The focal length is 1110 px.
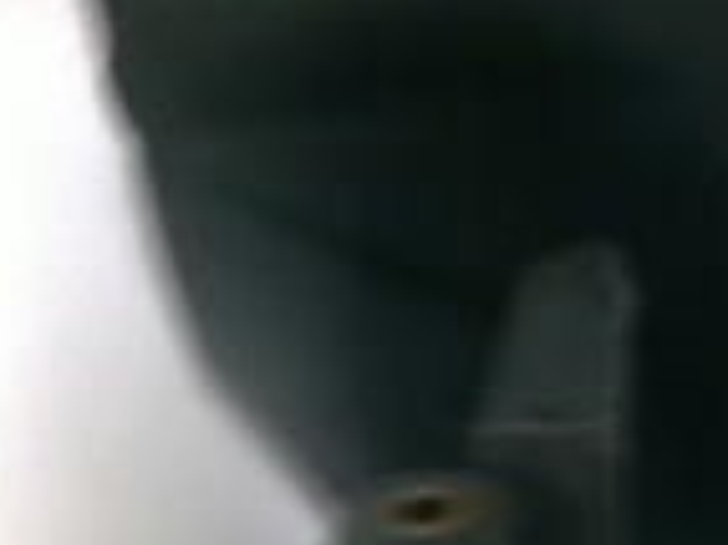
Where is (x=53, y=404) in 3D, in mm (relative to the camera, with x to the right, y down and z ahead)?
(-37, 17, 152)

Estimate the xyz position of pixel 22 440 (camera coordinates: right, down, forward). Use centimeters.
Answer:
(-4.0, 2.1, 15.1)

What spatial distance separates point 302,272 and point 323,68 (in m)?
0.02

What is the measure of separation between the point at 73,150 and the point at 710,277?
0.11 meters

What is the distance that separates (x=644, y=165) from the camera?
103mm

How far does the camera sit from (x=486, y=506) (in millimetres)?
68

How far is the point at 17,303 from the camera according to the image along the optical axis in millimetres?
162

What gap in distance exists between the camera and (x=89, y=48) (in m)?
0.18

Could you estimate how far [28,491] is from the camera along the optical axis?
14.7 centimetres

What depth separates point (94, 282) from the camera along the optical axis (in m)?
0.16

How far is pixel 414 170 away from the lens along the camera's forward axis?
0.12 m

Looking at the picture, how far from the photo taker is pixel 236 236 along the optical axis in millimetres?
129

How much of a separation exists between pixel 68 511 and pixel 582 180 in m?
0.08

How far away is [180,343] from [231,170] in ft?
0.09

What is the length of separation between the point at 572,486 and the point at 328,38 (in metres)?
0.07

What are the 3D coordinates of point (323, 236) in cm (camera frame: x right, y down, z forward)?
(-0.4, -0.4, 12.3)

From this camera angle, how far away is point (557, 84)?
0.11m
